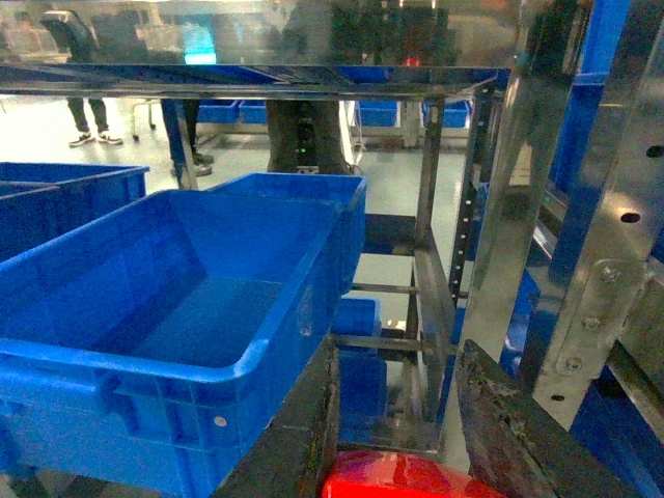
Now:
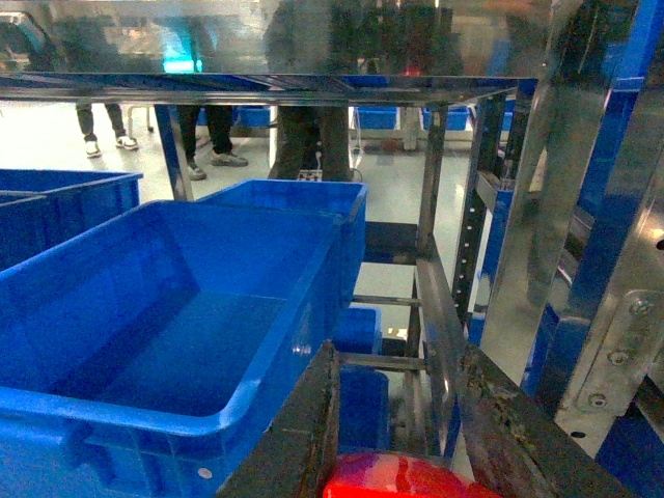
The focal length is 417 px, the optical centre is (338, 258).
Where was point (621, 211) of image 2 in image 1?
[591, 188]
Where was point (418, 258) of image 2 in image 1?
[416, 249]
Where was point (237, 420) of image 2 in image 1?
[249, 371]
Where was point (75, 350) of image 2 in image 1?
[92, 327]
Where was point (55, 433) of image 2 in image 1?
[89, 383]
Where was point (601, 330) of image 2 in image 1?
[575, 299]
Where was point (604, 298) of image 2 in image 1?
[577, 269]
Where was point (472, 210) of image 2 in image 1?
[468, 202]
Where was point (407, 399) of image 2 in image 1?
[405, 388]
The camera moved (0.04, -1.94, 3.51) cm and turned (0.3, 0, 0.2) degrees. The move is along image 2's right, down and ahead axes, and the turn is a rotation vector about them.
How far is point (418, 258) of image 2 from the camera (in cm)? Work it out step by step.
Same point in image 1: (416, 249)
Lens distortion: small
Without the rotation = (416, 249) rotated by (-0.3, 0, -0.2) degrees = (416, 251)
Shift in y = 251 − 258 = -7 px, too small to triangulate
Depth by eye ≈ 96.4 cm
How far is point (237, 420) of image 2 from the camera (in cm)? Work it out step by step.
Same point in image 1: (249, 371)
Lens distortion: small
Without the rotation = (249, 371) rotated by (-0.3, 0, -0.2) degrees = (249, 374)
Shift in y = 374 − 420 = -46 px
Pixels from centre = 374 − 258 = 116 px
Depth = (focal length × move down − pixels from centre × move ahead) / shift = (417 × (-1.94) − 116 × 3.51) / (-46) = (-808.98 − 407.16) / (-46) = -1216.14 / (-46) = 26.4 cm
